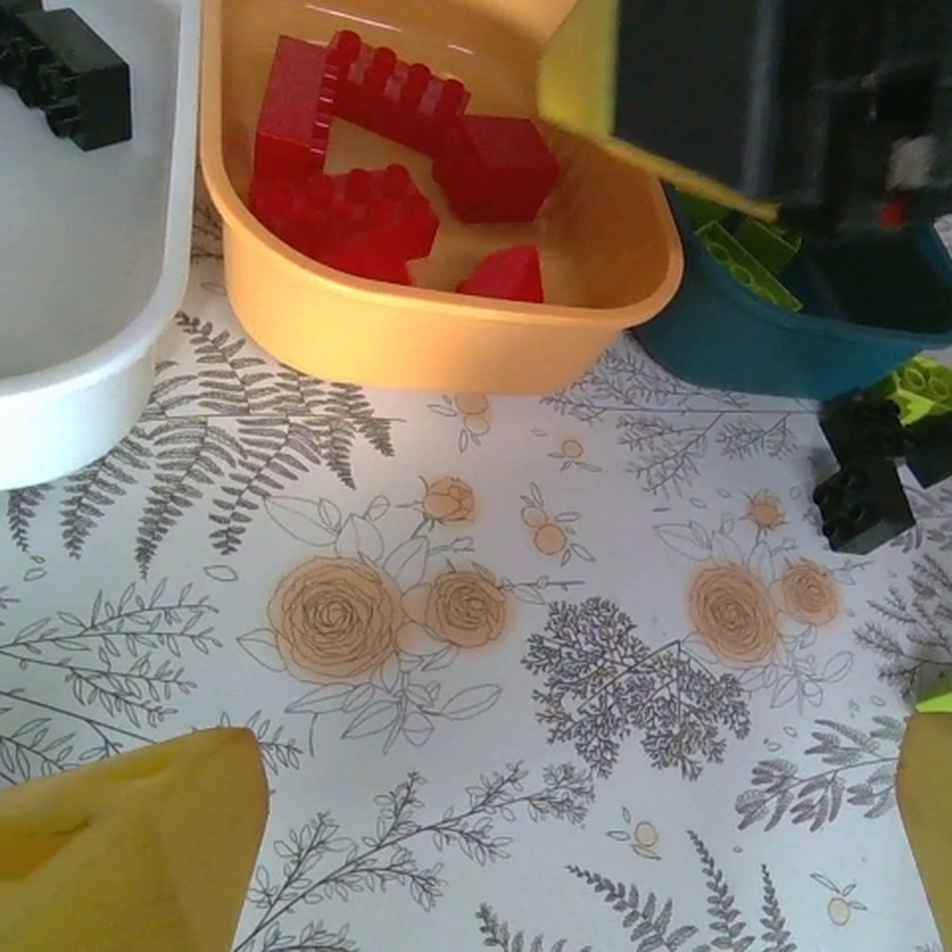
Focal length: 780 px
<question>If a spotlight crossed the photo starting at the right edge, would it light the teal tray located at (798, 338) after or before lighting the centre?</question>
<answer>Before.</answer>
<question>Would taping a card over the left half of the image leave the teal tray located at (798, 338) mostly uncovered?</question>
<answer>Yes.</answer>
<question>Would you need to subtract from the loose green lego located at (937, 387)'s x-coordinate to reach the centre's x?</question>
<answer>Yes.</answer>
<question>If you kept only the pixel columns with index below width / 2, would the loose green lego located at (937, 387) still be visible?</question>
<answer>No.</answer>
